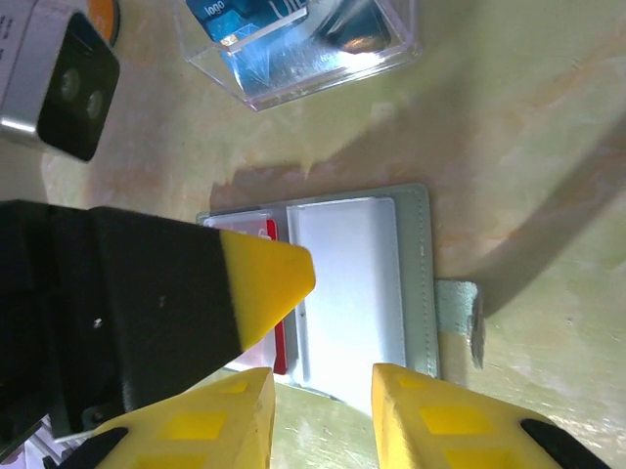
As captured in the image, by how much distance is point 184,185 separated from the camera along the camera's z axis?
0.27m

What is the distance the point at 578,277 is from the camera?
0.422ft

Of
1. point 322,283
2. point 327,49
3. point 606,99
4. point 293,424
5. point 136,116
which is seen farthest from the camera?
point 136,116

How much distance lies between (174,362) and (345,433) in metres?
0.13

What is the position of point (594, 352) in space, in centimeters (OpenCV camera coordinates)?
(9.4, 4.0, 12.7)

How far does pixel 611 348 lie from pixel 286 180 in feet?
0.52

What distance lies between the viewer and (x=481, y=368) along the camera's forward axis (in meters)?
0.15

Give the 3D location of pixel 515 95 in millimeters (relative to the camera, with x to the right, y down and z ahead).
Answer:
(73, -51, 137)

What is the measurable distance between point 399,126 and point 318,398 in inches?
5.75

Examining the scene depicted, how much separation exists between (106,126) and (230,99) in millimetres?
180

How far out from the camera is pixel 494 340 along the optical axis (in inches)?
5.80

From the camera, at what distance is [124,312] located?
0.10 metres

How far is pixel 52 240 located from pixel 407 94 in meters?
0.14

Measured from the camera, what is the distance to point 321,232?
0.614 feet

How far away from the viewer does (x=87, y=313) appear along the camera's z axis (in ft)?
0.34

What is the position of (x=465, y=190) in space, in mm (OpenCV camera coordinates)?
(59, -18, 150)

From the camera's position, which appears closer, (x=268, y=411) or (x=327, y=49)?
(x=268, y=411)

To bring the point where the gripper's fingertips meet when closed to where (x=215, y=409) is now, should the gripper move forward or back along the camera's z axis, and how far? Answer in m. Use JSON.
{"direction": "back", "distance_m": 0.022}

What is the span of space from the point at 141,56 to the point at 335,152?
0.21 meters

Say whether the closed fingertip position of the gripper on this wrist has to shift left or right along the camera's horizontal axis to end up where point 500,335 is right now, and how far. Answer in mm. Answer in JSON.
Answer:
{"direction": "right", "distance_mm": 69}

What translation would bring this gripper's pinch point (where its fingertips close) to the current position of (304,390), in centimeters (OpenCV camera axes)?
(-0.8, 4.9, 11.7)

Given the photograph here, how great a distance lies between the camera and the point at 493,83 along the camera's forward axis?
14.1 cm

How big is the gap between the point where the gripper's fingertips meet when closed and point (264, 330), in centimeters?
2.6

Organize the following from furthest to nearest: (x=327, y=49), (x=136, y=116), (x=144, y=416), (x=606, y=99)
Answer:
(x=136, y=116) > (x=327, y=49) > (x=606, y=99) > (x=144, y=416)

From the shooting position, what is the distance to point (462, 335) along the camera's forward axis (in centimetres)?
15.4

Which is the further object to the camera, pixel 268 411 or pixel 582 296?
pixel 582 296
